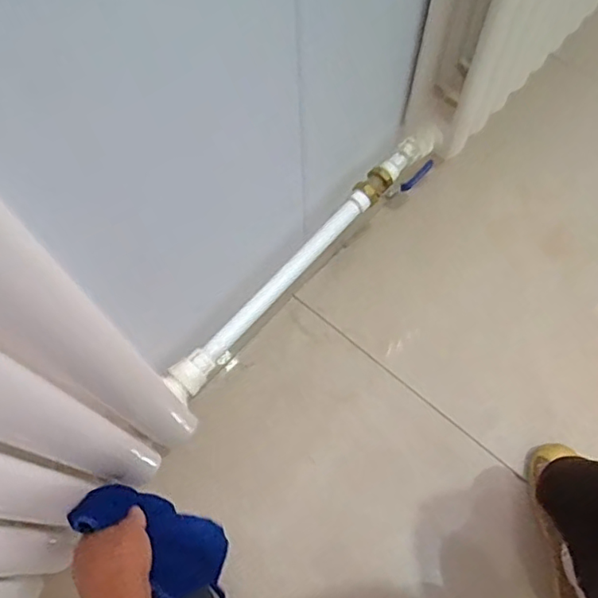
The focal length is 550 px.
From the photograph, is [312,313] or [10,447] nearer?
[10,447]

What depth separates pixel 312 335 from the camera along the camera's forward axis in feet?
2.91

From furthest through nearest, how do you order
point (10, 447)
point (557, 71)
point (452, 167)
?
1. point (557, 71)
2. point (452, 167)
3. point (10, 447)

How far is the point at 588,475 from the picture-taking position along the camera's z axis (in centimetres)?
57.4

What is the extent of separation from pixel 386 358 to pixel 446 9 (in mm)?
494

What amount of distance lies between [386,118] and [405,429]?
0.45m

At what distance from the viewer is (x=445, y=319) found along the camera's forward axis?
2.972 feet

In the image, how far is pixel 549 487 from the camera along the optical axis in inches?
23.67

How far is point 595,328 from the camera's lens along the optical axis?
876mm

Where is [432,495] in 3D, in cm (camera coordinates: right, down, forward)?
(19.1, 28.1, 78.6)

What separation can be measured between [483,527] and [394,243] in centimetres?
46.7

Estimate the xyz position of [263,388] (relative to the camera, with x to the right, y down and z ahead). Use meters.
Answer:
(-0.054, 0.138, 0.843)

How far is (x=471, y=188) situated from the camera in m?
1.01

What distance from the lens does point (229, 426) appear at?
0.82 meters

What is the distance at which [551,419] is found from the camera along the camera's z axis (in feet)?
2.70

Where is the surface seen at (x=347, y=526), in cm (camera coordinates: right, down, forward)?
(6.9, 32.4, 78.2)

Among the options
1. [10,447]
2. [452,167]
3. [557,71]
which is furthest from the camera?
[557,71]

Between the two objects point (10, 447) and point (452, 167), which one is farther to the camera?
point (452, 167)

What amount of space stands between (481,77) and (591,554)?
1.855 ft

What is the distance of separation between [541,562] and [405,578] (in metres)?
0.18

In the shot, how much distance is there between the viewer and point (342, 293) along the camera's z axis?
0.92 meters

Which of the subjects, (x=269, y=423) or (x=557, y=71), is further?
(x=557, y=71)

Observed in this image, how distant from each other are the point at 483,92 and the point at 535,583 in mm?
649
